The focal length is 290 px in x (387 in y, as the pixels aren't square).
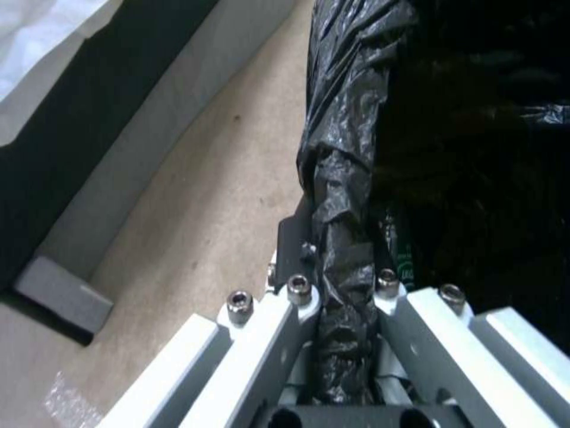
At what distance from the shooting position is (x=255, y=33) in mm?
884

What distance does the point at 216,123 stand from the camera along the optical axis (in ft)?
2.557

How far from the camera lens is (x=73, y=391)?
0.521 m

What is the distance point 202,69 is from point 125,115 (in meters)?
0.254

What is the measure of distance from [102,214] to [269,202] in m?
0.385

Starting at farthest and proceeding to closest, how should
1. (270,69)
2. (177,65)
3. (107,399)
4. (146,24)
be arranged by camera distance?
1. (270,69)
2. (177,65)
3. (146,24)
4. (107,399)

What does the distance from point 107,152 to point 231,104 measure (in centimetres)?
32.2

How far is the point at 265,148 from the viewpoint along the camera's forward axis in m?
0.670

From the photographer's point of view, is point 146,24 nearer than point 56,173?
No

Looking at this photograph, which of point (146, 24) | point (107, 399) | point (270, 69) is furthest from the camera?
point (270, 69)

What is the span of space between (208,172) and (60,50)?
0.325 m

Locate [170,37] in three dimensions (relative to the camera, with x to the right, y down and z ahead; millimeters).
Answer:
(-256, -300, 646)

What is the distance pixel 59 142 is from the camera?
1.608 ft

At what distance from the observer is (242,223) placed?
580 millimetres

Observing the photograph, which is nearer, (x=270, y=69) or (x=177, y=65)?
(x=177, y=65)

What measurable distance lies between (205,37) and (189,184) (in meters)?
0.302

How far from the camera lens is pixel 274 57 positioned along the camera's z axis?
2.777 feet

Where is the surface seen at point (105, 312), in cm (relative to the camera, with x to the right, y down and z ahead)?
(-35.6, 14.5, 57.1)

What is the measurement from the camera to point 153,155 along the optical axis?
2.406 feet

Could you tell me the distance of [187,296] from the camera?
1.742 feet

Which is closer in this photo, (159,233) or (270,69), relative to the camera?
(159,233)

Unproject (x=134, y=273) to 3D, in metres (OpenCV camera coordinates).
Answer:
(-0.317, 0.091, 0.610)

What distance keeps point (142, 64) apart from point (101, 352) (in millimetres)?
436
